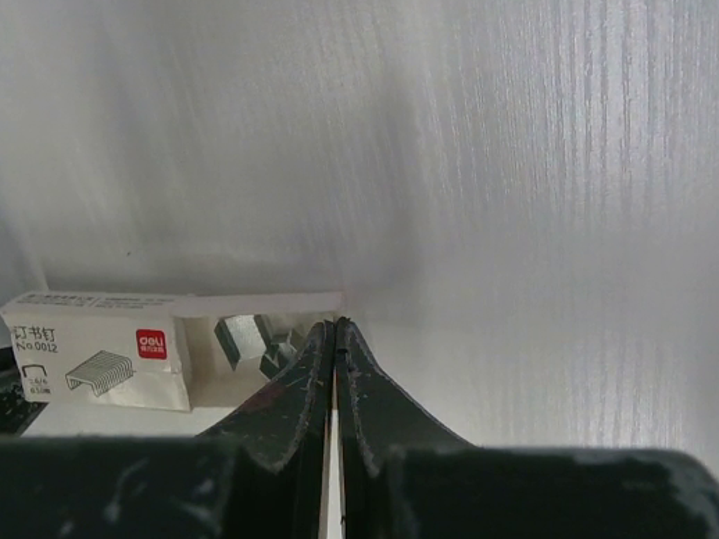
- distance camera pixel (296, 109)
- It's 13.5cm away.
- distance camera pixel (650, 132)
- It's 12.6cm away.
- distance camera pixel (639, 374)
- It's 15.2cm away.
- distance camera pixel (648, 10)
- It's 11.6cm away.
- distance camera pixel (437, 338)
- It's 15.7cm away.
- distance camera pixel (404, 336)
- It's 15.8cm away.
